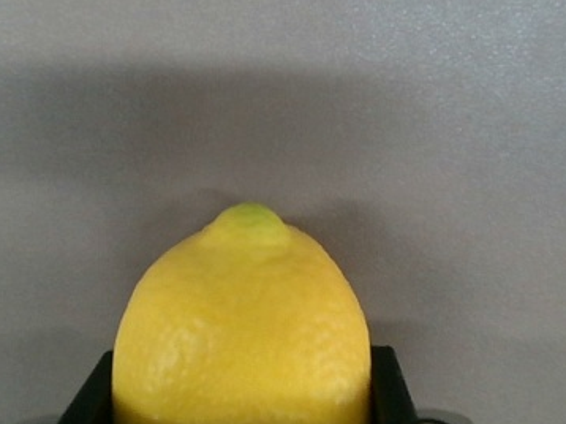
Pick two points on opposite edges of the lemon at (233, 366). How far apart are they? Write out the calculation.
Physical span ~ 5.4 cm
Opposite edges: (114, 366), (369, 366)
Span in pixels = 369 - 114 = 255 px
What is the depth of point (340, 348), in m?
0.126
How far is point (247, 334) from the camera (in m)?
0.119
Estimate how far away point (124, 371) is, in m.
0.126
